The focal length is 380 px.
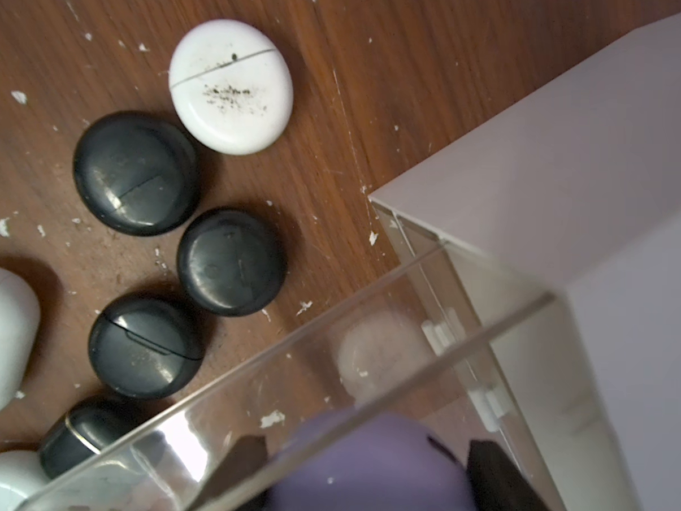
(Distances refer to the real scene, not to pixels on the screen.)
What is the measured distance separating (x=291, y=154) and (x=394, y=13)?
0.08 metres

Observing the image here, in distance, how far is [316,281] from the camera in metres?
0.21

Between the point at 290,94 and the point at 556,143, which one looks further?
the point at 290,94

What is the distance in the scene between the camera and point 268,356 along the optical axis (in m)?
0.21

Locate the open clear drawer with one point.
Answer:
(322, 360)

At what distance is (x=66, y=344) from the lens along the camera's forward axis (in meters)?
0.19

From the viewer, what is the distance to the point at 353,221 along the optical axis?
0.20m

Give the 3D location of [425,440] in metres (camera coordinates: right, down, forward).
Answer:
(0.020, 0.040, 0.088)

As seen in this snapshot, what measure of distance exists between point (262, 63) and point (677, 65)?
0.15 meters

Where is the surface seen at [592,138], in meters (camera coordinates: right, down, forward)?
(0.075, -0.032, 0.109)

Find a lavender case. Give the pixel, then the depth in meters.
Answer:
[373, 503], 0.077 meters

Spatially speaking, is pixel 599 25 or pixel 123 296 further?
pixel 599 25

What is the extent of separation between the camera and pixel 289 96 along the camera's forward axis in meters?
0.17

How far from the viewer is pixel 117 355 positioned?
17.5 cm

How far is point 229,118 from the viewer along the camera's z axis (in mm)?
164

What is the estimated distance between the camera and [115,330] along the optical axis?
0.569 feet

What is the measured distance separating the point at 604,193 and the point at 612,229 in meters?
0.02

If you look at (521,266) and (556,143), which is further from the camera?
(556,143)

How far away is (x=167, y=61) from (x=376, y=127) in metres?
0.10
